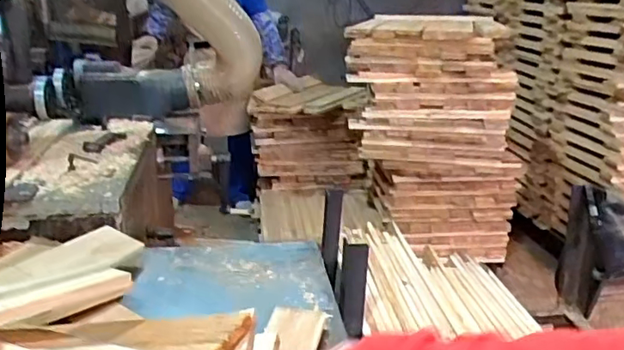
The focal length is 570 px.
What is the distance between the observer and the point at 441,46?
1919 millimetres

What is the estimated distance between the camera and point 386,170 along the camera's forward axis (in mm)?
2109

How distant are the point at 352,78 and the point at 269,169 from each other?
886 mm

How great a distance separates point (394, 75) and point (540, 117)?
98.4 cm

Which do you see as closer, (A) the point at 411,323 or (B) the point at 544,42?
(A) the point at 411,323

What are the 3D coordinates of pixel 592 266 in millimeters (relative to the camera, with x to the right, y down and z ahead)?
(638, 208, 1302)

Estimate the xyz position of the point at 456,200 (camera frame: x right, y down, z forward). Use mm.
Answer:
(565, 99, 2236)

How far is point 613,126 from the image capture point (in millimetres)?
2175

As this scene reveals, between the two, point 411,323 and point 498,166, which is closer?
point 411,323

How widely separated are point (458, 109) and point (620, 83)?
67.0cm

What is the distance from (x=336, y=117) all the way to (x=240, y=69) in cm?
104.6

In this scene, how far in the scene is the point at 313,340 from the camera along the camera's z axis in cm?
83.9

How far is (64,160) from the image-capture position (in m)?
1.223

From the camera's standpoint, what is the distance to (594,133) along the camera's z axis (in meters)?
2.268

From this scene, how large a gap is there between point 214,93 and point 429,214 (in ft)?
3.410

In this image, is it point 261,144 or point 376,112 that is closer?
point 376,112

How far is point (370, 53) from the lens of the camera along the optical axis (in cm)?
200.8

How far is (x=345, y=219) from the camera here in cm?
248.7

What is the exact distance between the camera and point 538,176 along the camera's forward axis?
2693mm

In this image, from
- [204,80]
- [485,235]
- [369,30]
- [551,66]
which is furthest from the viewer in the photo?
[551,66]

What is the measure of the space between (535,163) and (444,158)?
2.922ft

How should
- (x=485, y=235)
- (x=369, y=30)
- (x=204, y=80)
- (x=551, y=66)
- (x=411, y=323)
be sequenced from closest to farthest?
(x=411, y=323), (x=204, y=80), (x=369, y=30), (x=485, y=235), (x=551, y=66)

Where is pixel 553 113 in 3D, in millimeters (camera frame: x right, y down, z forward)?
(1071, -272, 2535)
